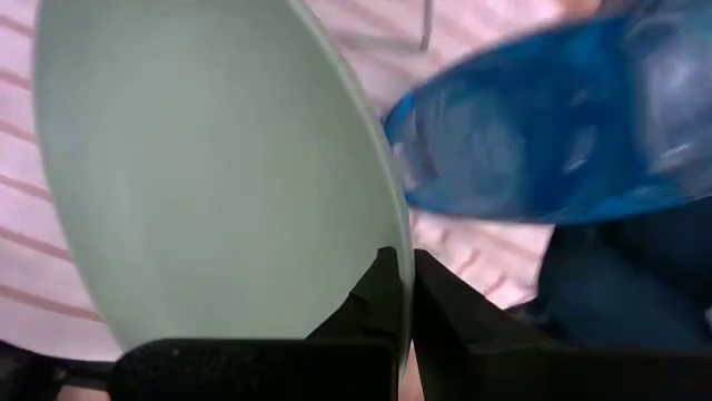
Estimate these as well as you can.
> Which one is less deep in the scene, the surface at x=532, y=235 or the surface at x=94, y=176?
the surface at x=94, y=176
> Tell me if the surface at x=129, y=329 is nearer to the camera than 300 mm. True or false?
true
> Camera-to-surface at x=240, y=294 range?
149 mm
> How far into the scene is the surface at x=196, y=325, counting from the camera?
160 mm
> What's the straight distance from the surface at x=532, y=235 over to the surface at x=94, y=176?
362 mm
